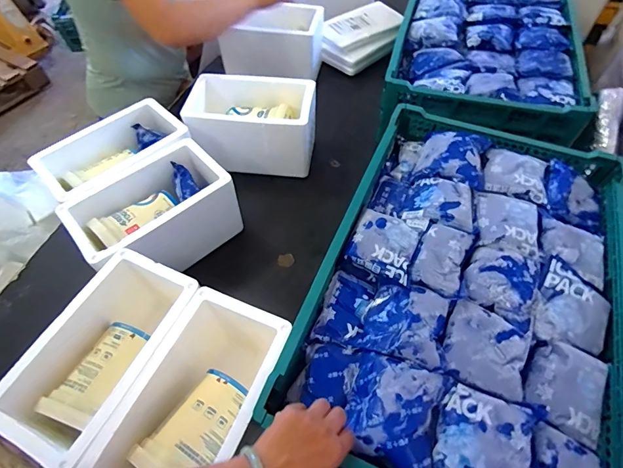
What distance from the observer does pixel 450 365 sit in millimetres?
457

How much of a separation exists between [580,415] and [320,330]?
32.4 cm

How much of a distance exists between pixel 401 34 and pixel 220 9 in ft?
1.362

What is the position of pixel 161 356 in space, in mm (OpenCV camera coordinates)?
(-189, 154, 465)

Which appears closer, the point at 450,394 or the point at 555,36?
the point at 450,394

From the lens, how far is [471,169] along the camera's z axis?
24.41 inches

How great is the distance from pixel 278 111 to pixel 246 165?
13.8 centimetres

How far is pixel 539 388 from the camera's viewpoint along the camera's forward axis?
447mm

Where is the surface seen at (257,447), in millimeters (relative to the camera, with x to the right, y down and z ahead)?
(-54, 210, 364)

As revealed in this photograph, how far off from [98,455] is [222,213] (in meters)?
0.386

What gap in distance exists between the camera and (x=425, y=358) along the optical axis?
1.504 ft

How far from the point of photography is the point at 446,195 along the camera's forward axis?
23.51 inches

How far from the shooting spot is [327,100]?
3.333 feet

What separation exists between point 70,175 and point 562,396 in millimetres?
833

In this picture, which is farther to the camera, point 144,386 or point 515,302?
point 515,302

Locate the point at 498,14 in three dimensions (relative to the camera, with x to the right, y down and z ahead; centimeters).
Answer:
(46.4, -54.4, 91.5)

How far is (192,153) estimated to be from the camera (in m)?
0.670

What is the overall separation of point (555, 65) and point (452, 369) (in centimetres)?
69.6

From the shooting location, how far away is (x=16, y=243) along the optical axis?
1.412 m

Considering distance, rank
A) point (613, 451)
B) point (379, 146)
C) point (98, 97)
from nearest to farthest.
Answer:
point (613, 451) < point (379, 146) < point (98, 97)

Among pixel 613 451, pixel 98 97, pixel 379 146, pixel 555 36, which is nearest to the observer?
pixel 613 451

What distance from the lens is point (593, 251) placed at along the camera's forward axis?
547mm

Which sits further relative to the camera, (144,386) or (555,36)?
(555,36)
